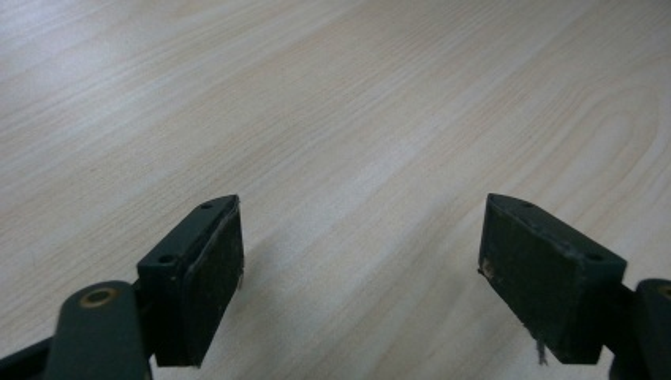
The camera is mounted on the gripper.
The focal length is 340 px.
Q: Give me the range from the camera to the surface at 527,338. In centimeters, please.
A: 10.5 centimeters
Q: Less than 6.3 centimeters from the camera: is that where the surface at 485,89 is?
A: no
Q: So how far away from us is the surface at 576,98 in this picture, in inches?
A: 6.0 inches
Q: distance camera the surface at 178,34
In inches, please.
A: 6.4 inches
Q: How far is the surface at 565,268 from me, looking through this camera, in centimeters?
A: 6.6 centimeters
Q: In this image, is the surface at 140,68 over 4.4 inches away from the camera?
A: yes
